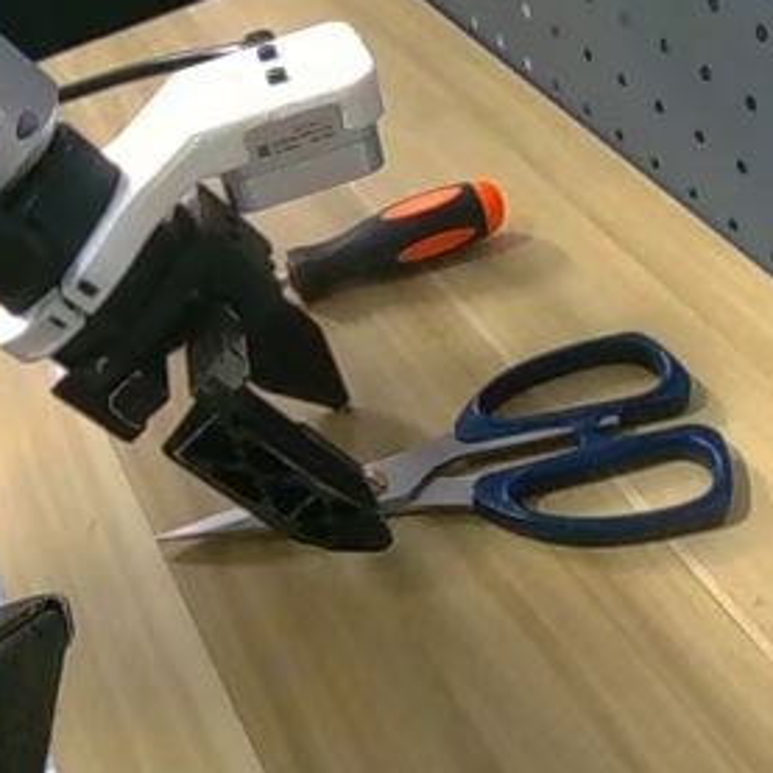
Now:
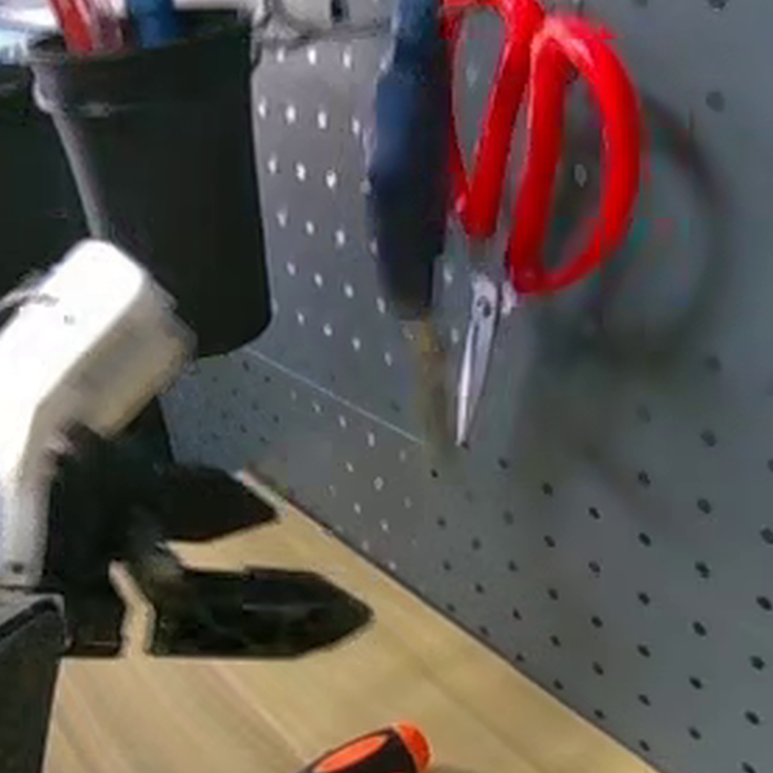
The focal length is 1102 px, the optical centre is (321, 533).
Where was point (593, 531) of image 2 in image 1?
out of view
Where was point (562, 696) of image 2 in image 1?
[658, 176]
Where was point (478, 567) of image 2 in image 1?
[592, 33]
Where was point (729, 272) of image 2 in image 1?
out of view
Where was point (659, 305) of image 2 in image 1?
out of view
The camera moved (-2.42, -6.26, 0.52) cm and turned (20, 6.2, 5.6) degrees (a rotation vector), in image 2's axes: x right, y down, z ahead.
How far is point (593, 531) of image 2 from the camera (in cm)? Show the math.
Same point in image 1: out of view, so can't triangulate
Depth by eye ~ 42.4 cm
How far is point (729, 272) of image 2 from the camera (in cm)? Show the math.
Same point in image 1: out of view, so can't triangulate
Depth by eye ~ 31.0 cm
